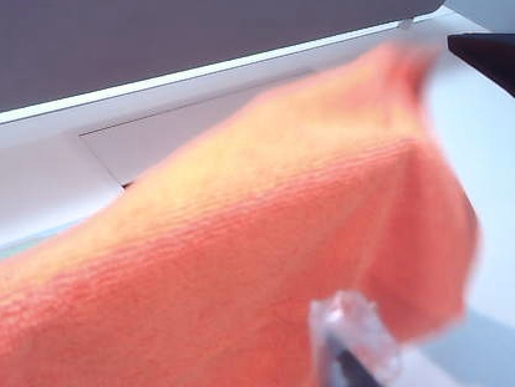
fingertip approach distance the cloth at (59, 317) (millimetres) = 45
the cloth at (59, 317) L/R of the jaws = left
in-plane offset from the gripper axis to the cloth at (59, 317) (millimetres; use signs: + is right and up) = [-26, -41]
